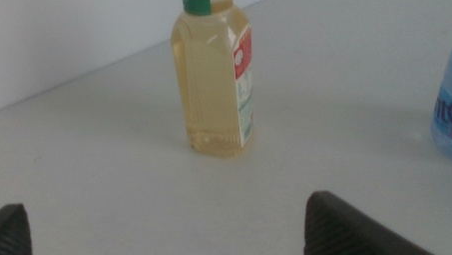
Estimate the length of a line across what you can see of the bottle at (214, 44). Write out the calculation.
Physical size ≈ 6.6 cm
Edges: (172, 46), (251, 44)
Apparent size = √((251 − 172)² + (46 − 44)²) = 79 px
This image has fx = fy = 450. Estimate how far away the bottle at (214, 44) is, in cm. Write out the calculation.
Distance = focal length × physical size ÷ apparent size = 450 × 6.6 ÷ 79 = 37.6 cm
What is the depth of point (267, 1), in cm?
67.0
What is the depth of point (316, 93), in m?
0.493
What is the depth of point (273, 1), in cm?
66.7
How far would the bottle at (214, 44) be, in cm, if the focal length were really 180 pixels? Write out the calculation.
Distance = focal length × physical size ÷ apparent size = 180 × 6.6 ÷ 79 = 15.0 cm
